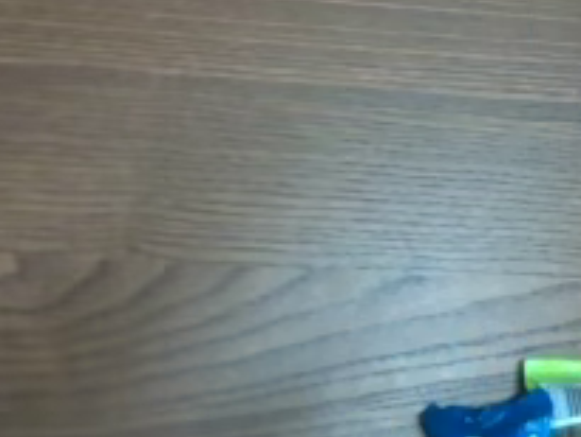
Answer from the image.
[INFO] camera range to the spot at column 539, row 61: 18.4 inches
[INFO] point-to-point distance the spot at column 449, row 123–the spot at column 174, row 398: 7.4 inches
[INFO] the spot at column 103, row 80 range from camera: 18.0 inches
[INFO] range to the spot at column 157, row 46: 18.2 inches
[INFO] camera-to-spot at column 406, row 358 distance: 17.3 inches
